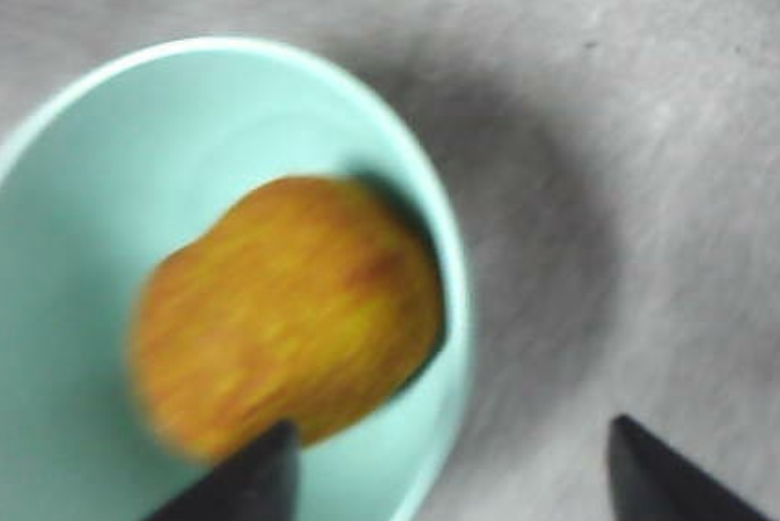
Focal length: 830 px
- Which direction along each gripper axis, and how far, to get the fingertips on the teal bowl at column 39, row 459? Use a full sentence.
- In the tool frame, the teal bowl at column 39, row 459 is offset from the fingertips by 9.1 cm to the left, 3.8 cm down and 5.0 cm forward.
